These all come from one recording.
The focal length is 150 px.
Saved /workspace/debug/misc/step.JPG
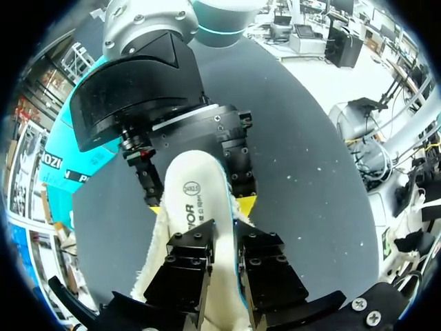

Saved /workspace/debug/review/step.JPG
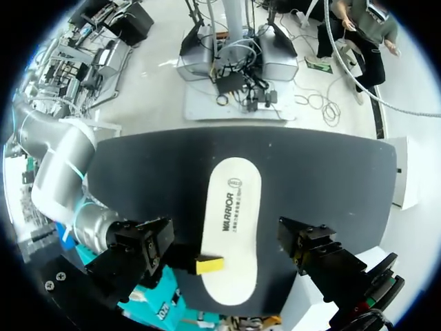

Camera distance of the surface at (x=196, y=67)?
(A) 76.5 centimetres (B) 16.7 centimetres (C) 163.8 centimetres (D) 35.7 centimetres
A

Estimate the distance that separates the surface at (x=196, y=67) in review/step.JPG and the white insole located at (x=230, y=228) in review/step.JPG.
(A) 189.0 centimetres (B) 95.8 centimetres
B

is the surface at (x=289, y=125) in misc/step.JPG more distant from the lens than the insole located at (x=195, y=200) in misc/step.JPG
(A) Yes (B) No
A

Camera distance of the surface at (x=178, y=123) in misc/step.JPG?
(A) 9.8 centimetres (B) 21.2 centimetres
A

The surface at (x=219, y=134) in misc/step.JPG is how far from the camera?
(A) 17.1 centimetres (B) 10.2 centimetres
B

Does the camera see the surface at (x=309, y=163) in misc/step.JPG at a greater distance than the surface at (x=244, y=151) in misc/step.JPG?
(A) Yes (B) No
A

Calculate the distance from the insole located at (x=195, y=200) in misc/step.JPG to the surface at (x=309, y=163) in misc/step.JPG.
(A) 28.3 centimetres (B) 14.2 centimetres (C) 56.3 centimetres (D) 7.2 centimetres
B

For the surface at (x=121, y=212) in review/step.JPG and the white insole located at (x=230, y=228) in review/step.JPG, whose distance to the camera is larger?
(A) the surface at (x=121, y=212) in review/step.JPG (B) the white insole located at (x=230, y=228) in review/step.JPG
A

